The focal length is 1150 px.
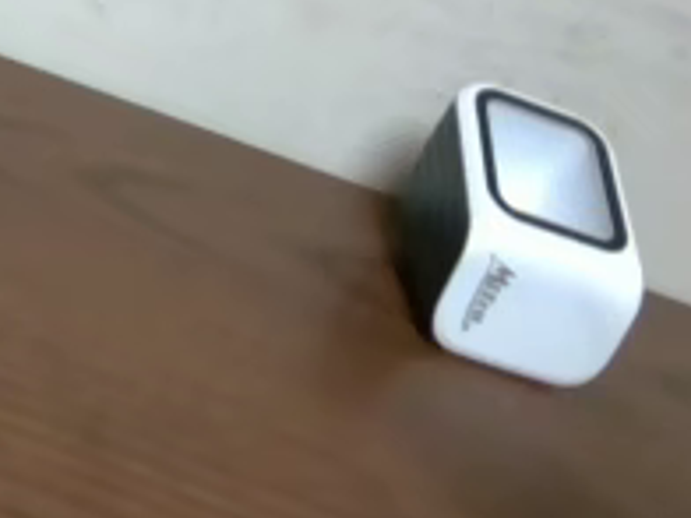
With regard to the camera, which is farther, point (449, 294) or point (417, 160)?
point (417, 160)

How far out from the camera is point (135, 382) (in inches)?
16.04

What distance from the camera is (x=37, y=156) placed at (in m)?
0.508

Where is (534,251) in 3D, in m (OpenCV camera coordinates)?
(0.075, -0.003, 0.519)

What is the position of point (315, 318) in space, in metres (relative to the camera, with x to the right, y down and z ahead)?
(-0.015, 0.026, 0.506)

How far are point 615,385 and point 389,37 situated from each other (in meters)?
0.203

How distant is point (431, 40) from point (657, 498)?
24.6 cm

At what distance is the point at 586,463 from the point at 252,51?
25.6 centimetres

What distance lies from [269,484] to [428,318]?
6.30 inches

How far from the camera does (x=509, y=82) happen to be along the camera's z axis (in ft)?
2.074

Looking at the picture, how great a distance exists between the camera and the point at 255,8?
589 mm

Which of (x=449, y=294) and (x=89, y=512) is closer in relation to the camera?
(x=89, y=512)

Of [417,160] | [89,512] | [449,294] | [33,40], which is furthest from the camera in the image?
[417,160]

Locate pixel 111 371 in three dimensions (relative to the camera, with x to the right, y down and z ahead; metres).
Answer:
(-0.084, 0.040, 0.404)

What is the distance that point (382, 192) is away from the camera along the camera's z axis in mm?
654

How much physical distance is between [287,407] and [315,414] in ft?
0.039

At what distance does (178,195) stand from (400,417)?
0.150m

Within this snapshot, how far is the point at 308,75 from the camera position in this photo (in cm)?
61.2

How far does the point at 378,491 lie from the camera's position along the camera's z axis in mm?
427

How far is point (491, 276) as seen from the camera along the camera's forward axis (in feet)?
1.695

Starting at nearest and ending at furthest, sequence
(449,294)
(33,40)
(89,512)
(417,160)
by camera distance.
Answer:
(89,512) → (449,294) → (33,40) → (417,160)

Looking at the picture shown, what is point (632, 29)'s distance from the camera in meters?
0.628
